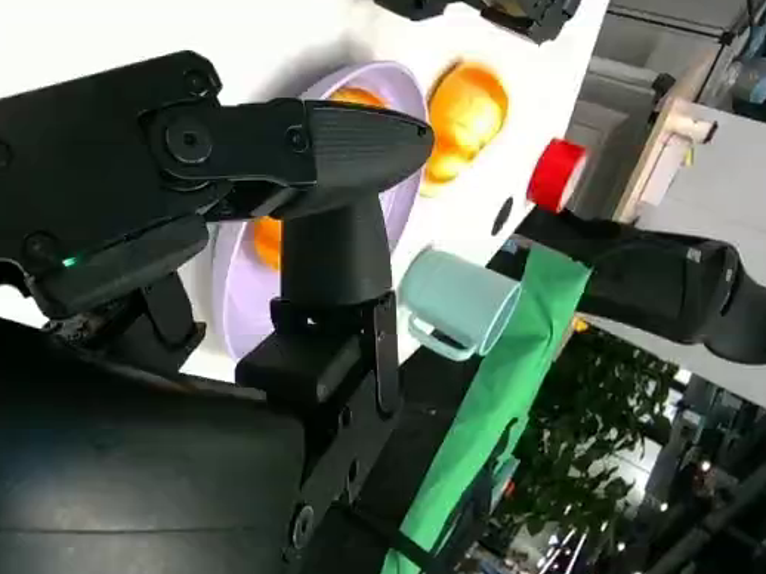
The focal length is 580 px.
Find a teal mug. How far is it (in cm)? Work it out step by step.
Position in the image: (447, 304)
Edges: (433, 351), (471, 264)
Size in the image = √((471 - 433)² + (351 - 264)²) = 95 px
Real size ≈ 9.4 cm
Distance = focal length · real size / size in the image = 580 · 9.4 / 95 = 57.4 cm
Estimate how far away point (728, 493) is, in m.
4.384
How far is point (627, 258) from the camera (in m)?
1.460
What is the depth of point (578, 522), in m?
4.061
